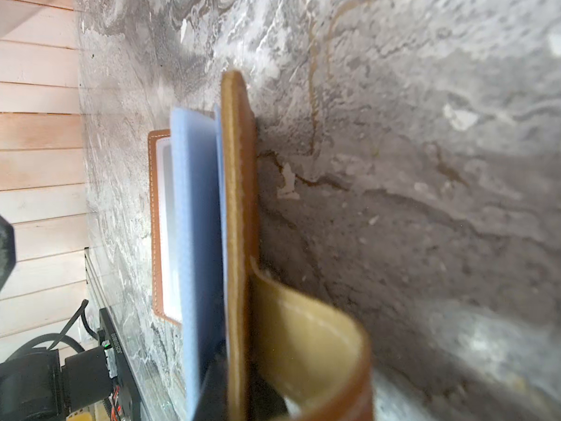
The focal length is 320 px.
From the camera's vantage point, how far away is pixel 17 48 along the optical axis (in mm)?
489

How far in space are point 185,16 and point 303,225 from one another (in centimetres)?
13.7

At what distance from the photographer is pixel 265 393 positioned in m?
0.078

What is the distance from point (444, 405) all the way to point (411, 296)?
0.025 meters

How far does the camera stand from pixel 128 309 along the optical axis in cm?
35.7

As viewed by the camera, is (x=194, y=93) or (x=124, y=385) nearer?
(x=194, y=93)

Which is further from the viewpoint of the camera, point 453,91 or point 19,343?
point 19,343

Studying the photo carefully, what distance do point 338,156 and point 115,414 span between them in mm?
469

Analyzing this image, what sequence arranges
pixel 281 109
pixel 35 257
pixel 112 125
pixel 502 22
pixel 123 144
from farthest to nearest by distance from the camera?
pixel 35 257, pixel 112 125, pixel 123 144, pixel 281 109, pixel 502 22

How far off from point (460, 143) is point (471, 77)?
0.044 ft

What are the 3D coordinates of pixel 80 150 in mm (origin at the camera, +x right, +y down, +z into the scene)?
(-421, -117, 603)

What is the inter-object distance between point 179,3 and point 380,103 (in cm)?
14.9

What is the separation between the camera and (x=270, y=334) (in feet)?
0.246

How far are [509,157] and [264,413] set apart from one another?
2.84 inches

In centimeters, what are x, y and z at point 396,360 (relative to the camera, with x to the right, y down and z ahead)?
(3.1, 3.9, 9.8)

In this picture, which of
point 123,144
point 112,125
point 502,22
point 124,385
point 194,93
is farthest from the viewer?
point 124,385

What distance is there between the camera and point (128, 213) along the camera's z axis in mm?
318

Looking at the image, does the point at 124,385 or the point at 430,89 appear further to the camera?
the point at 124,385

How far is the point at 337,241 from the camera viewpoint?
0.107 meters

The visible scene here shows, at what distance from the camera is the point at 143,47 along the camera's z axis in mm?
227

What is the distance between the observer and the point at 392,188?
0.090 m

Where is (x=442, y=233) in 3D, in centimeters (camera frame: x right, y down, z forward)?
(3.8, 0.5, 8.3)

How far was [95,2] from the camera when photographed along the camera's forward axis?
33.6cm
